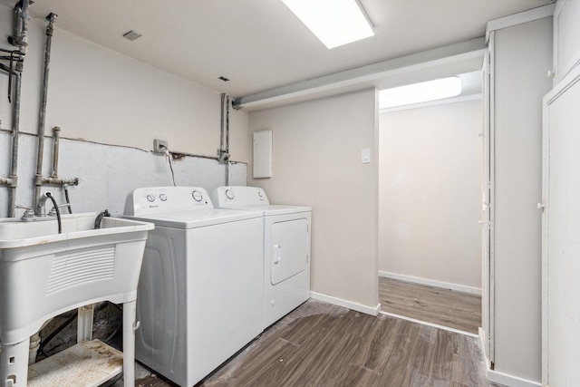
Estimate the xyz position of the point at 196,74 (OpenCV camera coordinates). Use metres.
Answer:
(-0.81, -1.03, 2.26)

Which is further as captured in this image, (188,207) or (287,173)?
(287,173)

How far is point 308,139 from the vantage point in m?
2.65

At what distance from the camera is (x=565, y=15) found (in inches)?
48.4

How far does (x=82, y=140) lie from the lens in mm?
1707

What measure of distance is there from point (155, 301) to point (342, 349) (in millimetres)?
1272

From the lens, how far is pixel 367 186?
7.61 feet

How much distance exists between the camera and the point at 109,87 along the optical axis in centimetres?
183

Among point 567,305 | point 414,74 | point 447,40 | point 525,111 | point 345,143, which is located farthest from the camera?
point 345,143

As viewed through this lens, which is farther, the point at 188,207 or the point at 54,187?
the point at 188,207

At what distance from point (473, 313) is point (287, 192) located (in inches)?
80.0

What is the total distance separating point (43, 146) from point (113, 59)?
0.78 metres

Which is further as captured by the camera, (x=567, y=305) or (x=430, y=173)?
(x=430, y=173)

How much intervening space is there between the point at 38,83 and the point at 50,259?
1.19 meters

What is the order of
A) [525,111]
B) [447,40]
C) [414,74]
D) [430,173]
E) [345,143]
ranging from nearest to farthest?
[525,111] → [447,40] → [414,74] → [345,143] → [430,173]

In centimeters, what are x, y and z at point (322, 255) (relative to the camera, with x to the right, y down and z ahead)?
(32, 61, 257)

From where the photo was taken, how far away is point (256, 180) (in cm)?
301

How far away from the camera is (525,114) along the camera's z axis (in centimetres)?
144

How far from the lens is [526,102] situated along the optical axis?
1.43 metres

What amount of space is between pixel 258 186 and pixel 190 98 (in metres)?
1.13

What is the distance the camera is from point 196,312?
144 cm

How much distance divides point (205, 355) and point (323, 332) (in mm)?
928

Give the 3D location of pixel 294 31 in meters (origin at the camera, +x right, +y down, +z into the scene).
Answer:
(0.03, -1.02, 1.64)
